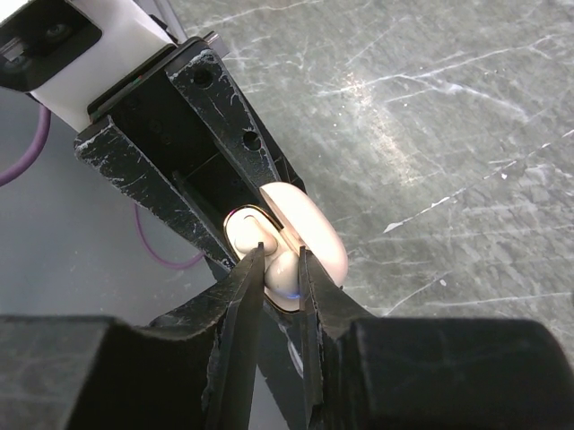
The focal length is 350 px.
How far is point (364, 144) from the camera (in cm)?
44.4
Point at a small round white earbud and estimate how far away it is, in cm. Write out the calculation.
Location: (252, 233)
Edges: (242, 252), (264, 230)
Size in pixels = sqrt((264 - 242)^2 + (252 - 230)^2) = 31 px
Actual size: about 1.4 cm
Distance from the camera = focal length * actual size / size in pixels = 350 * 1.4 / 31 = 15.8 cm
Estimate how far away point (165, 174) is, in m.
0.177
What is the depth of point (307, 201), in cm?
15.0
